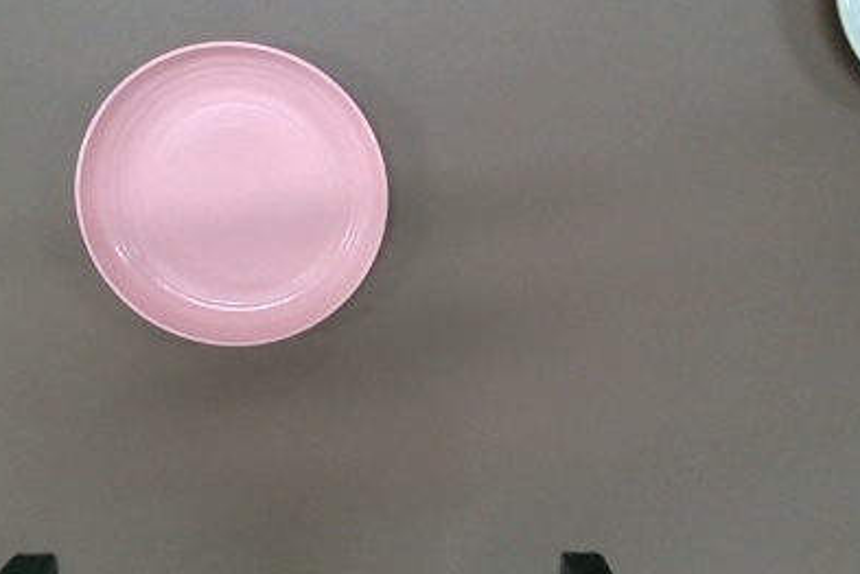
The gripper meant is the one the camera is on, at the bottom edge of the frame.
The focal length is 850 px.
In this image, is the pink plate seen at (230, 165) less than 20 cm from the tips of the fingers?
no

